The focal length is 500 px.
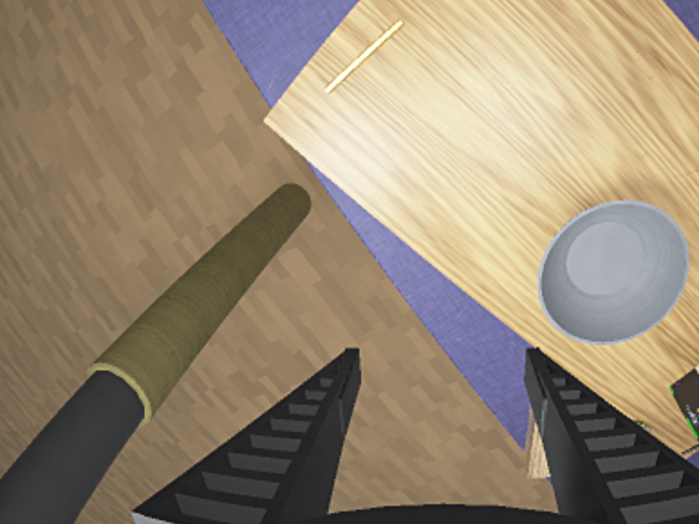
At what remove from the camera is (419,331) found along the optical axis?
1.20 meters

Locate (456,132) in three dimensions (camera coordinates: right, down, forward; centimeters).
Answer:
(7.5, -9.2, 34.2)

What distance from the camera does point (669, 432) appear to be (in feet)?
1.38

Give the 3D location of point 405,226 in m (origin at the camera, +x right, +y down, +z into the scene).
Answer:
(0.043, -0.027, 0.381)

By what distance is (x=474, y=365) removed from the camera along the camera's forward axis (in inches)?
16.67

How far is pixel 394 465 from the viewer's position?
55.80 inches

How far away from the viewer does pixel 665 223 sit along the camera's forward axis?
0.31 m

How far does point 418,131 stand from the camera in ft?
1.14

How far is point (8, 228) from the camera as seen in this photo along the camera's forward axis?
1.37 m

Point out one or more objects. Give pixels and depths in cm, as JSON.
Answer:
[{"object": "bowl", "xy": [613, 271], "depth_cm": 35.7}]

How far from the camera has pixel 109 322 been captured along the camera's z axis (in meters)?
1.41
